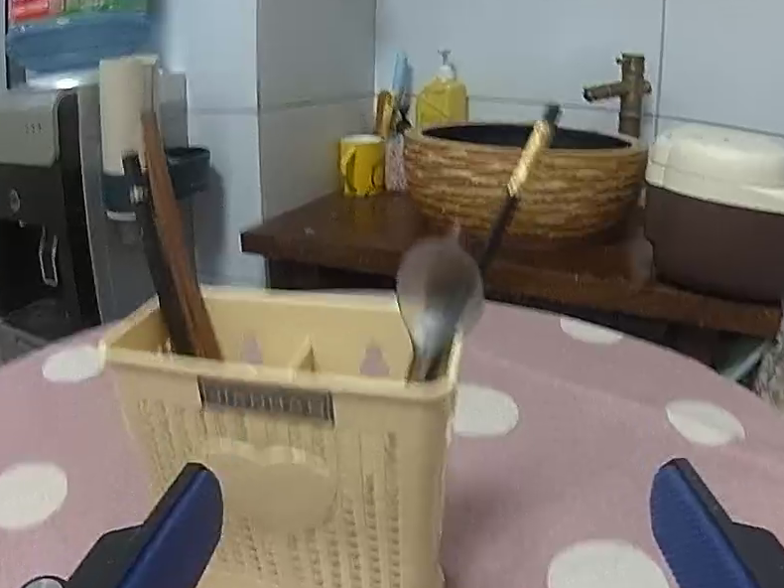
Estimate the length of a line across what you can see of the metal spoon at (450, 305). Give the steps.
Real size ≈ 3.2 cm
Edges: (401, 312), (483, 302)
Size in pixels = √((483 - 401)² + (312 - 302)²) = 83 px
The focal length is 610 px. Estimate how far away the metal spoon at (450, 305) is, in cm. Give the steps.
Depth = focal length · real size / size in pixels = 610 · 3.2 / 83 = 23.5 cm
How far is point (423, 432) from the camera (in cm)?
20.9
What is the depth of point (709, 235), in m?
0.66
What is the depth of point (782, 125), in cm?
99.5
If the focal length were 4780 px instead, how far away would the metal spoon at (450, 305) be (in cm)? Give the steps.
Depth = focal length · real size / size in pixels = 4780 · 3.2 / 83 = 184.3 cm
